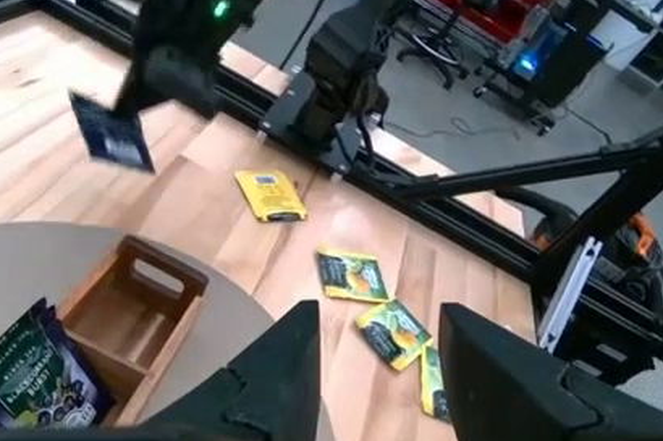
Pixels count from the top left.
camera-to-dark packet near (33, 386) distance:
28.6 cm
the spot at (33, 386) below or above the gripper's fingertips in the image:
below
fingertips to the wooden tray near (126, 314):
33.6 cm
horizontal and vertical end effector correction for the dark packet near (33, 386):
left by 17.6 cm, down by 11.9 cm
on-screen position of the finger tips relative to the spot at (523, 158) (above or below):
below
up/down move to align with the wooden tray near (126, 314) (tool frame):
down by 13.4 cm
